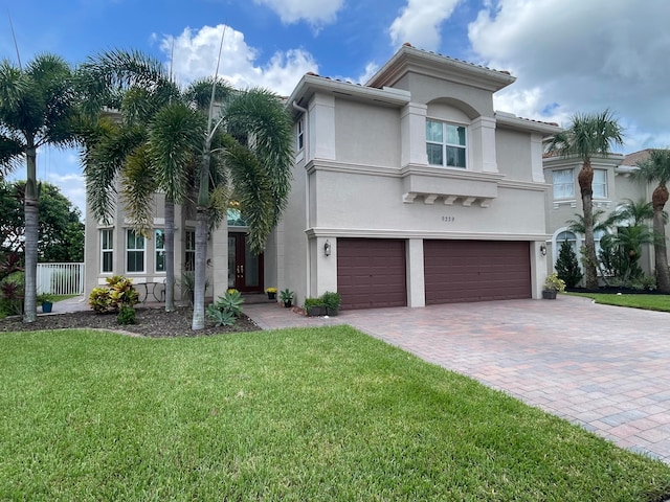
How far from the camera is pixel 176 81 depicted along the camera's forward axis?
989 centimetres

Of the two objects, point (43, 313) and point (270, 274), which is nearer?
point (43, 313)

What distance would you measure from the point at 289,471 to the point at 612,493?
7.73 feet

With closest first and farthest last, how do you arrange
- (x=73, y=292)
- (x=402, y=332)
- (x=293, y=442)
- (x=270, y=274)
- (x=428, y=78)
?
(x=293, y=442) < (x=402, y=332) < (x=428, y=78) < (x=270, y=274) < (x=73, y=292)

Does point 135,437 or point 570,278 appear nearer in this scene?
point 135,437

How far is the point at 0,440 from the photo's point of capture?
3209 mm

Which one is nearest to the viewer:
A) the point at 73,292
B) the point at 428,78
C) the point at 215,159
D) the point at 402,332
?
the point at 402,332

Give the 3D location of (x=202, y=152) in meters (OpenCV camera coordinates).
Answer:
(-3.18, -2.38, 8.50)

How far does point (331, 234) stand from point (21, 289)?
943cm

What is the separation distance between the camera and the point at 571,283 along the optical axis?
59.3 ft

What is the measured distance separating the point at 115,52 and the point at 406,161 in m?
8.76

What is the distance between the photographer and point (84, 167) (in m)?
9.60

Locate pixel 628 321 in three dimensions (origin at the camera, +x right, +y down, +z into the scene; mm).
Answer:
(7798, 1877, 9391)

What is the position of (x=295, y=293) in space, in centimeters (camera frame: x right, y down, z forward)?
(-137, 148, 1238)

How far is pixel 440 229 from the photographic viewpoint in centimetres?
1273

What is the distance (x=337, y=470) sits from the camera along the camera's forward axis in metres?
2.78

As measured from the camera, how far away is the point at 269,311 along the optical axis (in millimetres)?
11570

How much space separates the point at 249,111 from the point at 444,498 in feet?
26.7

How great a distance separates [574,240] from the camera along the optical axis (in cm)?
1950

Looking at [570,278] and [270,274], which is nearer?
[270,274]

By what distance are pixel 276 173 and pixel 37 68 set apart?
6.91m

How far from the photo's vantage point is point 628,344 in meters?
6.93

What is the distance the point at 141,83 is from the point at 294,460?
33.7 ft
